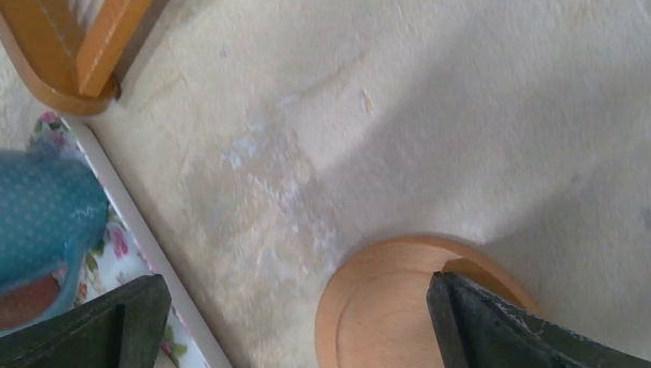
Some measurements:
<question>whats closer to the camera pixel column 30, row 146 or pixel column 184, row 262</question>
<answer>pixel column 184, row 262</answer>
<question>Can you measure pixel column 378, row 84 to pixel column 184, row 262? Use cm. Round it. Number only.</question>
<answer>14</answer>
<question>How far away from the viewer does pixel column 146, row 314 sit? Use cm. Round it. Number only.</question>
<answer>13</answer>
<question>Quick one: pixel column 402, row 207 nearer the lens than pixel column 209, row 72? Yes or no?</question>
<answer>yes</answer>
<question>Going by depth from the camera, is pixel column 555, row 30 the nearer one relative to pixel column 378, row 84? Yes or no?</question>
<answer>yes</answer>
